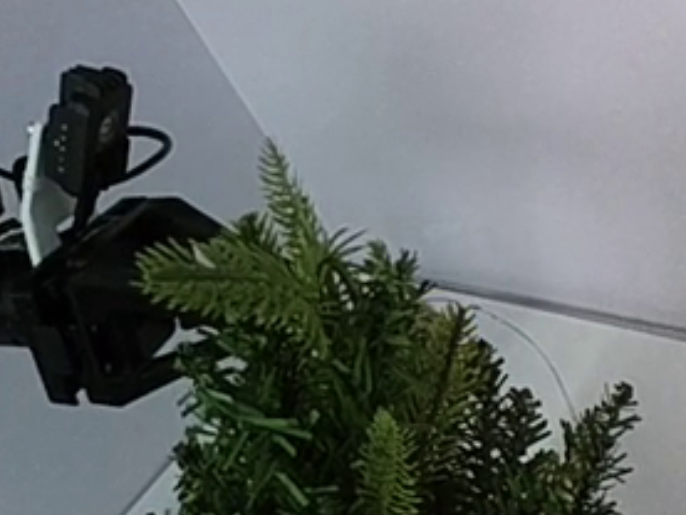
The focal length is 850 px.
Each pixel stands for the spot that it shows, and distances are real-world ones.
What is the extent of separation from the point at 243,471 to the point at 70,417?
589 millimetres

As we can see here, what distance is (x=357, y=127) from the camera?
0.771m

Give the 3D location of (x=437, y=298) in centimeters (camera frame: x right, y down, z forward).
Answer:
(9.3, 4.0, 84.2)

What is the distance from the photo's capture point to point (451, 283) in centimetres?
85.5

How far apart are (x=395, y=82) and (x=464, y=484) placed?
491 mm

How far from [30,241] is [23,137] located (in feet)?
1.235

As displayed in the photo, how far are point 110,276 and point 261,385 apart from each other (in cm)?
16.3

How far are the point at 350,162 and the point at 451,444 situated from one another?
588mm

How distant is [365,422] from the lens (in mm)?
226

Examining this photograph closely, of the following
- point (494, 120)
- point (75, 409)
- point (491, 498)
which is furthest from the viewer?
point (75, 409)

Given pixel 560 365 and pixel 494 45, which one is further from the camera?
pixel 560 365

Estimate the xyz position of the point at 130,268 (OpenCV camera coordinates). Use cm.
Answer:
(-9.1, 0.4, 35.8)

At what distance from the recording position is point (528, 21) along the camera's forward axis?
568 millimetres

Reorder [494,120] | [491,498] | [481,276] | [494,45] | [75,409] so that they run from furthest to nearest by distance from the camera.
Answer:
[481,276] → [75,409] → [494,120] → [494,45] → [491,498]

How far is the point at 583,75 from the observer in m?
0.571

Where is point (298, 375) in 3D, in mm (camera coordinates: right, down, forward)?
(-12, 33, 236)

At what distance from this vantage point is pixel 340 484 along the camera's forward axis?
0.231 metres

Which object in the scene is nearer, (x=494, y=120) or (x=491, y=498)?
(x=491, y=498)

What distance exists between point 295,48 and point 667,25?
34.8 centimetres

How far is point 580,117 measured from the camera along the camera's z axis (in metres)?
0.599

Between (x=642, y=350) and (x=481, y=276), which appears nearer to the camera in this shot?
(x=642, y=350)

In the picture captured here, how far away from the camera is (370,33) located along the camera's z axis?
673 millimetres

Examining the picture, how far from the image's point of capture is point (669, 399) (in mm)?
613
